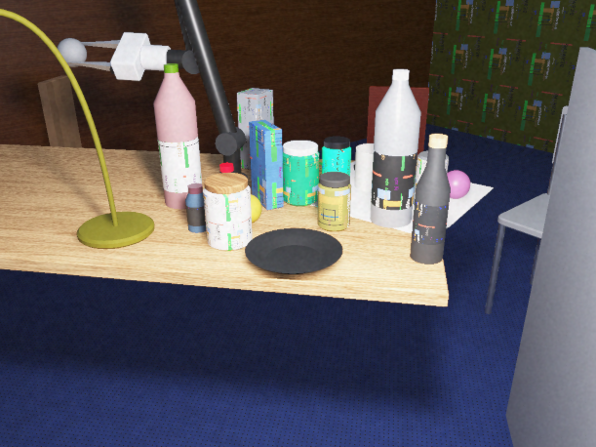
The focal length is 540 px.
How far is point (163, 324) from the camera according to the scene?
2314 millimetres

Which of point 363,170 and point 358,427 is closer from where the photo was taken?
point 363,170

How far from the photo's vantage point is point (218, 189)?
0.98 m

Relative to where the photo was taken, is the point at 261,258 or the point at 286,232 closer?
the point at 261,258

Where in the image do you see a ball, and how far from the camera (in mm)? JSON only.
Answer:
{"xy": [72, 51], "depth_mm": 1267}

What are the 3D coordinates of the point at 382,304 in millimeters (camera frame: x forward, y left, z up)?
(2447, -384, -364)

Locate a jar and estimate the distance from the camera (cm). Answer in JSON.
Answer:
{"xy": [334, 201], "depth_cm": 107.5}

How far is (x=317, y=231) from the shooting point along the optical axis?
1.06 metres

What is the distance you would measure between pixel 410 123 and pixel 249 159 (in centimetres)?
54.7

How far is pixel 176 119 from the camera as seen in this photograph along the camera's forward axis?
113.8 centimetres

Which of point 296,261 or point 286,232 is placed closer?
point 296,261

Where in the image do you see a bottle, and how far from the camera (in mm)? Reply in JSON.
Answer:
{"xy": [177, 138], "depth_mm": 1154}

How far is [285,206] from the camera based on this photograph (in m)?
1.23

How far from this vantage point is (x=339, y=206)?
1.08m

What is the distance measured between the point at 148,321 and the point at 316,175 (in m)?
1.42

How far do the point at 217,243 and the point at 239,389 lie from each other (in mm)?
1080

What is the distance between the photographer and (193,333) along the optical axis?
7.402ft

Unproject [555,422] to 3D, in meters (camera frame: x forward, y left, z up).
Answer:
(1.337, -0.637, -0.491)

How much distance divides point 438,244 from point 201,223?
1.542 feet

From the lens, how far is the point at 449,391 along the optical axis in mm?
1932
